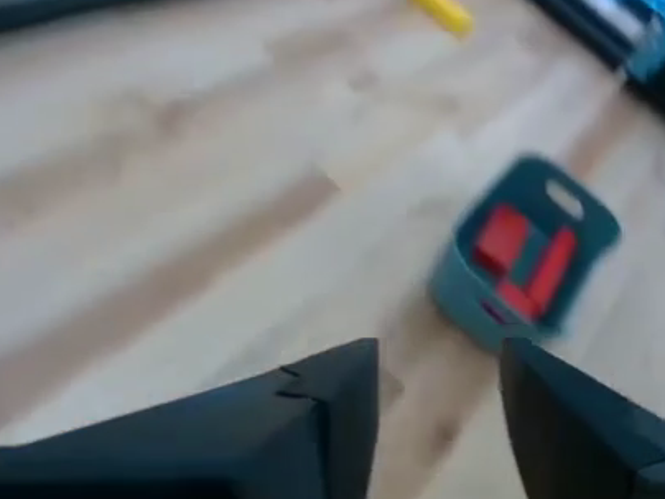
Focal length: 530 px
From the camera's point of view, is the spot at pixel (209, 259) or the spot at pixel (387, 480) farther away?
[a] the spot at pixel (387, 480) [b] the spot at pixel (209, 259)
b
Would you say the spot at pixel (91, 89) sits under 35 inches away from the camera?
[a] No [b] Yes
b
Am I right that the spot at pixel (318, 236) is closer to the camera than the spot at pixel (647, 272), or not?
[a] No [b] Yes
b
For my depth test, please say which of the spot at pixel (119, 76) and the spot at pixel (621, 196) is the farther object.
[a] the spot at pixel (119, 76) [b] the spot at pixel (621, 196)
b
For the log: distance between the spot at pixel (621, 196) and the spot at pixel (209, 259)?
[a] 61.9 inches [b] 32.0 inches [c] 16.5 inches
c
